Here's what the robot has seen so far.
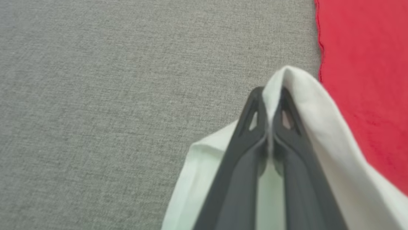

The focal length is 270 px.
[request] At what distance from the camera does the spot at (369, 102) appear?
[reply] 15.7 centimetres
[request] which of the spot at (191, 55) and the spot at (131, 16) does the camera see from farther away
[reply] the spot at (131, 16)
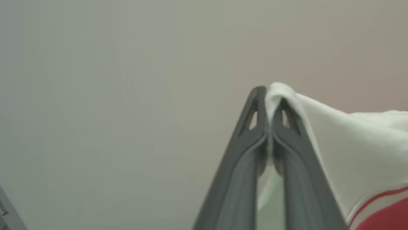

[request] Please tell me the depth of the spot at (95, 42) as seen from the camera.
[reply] 36.9 centimetres
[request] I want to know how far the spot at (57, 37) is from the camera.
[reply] 37.5 centimetres
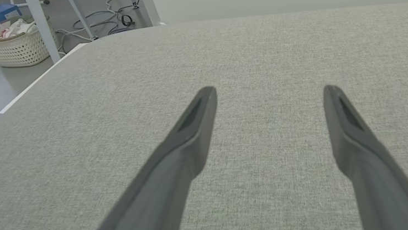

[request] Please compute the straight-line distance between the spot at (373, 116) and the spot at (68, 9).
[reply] 219.1 centimetres
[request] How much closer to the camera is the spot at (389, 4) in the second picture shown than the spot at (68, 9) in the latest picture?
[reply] 168.6 centimetres
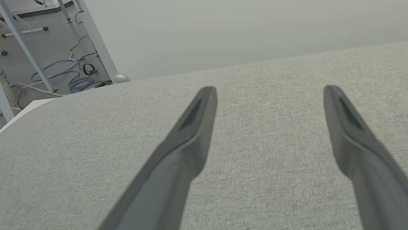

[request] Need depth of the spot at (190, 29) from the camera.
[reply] 66.1 centimetres
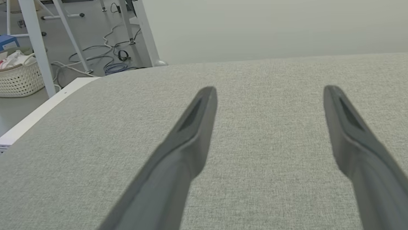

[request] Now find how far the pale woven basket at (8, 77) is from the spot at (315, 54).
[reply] 134.6 centimetres
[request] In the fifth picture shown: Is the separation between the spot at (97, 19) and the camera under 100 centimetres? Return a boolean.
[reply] false
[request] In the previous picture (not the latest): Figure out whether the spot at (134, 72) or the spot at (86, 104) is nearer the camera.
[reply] the spot at (86, 104)
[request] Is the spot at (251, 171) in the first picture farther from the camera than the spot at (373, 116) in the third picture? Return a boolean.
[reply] false
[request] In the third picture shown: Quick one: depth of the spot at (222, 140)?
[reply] 23.8 centimetres
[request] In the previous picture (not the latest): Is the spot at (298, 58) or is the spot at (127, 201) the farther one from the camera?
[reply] the spot at (298, 58)
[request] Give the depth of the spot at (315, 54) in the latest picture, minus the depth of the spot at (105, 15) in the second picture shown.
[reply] 31.8 centimetres
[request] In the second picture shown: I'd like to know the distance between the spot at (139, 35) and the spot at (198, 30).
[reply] 7.6 centimetres
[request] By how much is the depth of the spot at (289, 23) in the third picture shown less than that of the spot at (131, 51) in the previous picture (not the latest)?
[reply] 37.6 centimetres
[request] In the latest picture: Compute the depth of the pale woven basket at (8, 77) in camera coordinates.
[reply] 135.5 centimetres
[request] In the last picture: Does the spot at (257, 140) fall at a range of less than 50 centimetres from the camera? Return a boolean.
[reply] true
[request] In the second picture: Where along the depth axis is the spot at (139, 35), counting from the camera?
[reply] 35.7 centimetres
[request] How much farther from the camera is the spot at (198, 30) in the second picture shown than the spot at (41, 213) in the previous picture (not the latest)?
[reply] 5.2 centimetres
